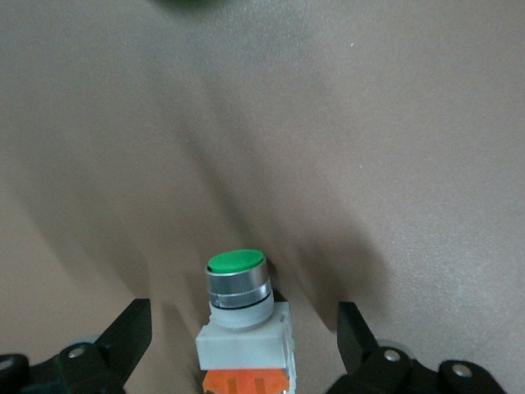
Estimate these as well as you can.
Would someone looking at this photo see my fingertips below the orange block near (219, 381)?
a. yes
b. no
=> b
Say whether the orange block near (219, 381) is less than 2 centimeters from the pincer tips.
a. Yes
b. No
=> b
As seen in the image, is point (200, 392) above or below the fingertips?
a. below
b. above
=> a
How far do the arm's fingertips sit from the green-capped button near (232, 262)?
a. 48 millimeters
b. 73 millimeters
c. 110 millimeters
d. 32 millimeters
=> a
